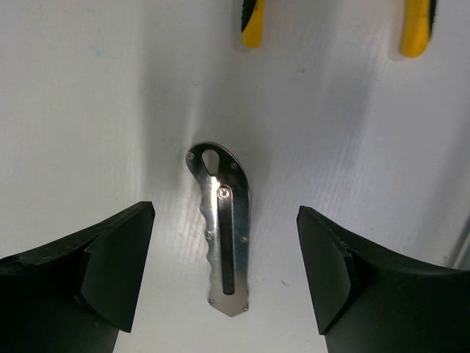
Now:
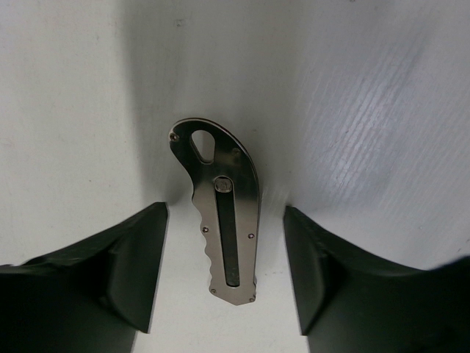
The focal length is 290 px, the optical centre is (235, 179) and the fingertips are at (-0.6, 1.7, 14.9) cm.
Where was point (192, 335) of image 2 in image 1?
out of view
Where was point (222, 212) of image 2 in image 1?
[221, 218]
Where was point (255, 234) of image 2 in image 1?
[248, 240]
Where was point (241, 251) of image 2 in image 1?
[236, 256]
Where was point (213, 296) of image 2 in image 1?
[210, 307]
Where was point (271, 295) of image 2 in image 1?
[262, 303]
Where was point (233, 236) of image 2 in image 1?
[230, 242]
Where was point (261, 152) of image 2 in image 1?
[250, 169]
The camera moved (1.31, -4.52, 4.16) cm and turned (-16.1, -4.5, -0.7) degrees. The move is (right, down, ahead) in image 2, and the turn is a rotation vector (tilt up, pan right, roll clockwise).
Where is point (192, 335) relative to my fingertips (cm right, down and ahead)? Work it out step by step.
In image 1: out of view, so can't triangulate
Estimated depth ≈ 22.3 cm
Right of the camera ≈ -3.3 cm
Down from the camera ≈ 12.2 cm
From the fingertips = (right, down, depth) − fingertips = (-3.3, 12.2, 22.3) − (-0.6, 1.7, 14.9) = (-2.7, 10.5, 7.4) cm
Would the fingertips close on that exact spot? no
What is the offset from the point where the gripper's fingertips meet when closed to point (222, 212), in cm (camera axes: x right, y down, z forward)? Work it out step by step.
In image 1: (221, 218)
Lens distortion: small
With the camera's turn undone = (221, 218) rotated by (16.1, 4.5, 0.7) degrees = (244, 136)
Disparity in y = 136 − 212 = -76 px
Pixels from centre = 136 − 179 = -43 px
Depth = (focal length × move down − pixels from centre × move ahead) / disparity = (290 × (-4.52) − (-43) × 4.16) / (-76) = (-1310.8 − (-178.88)) / (-76) = -1131.92 / (-76) = 14.9 cm
Right of the camera = (x − centre x) × depth / focal length = (222 − 235) × 14.9 / 290 = -0.7 cm
Down from the camera = (y − centre y) × depth / focal length = (212 − 179) × 14.9 / 290 = 1.7 cm
From the fingertips = (right, down, depth) − fingertips = (-0.7, 1.7, 14.9) − (-0.6, 1.7, 14.9) = (-0.1, 0.0, 0.0) cm
Would the fingertips close on that exact spot? yes
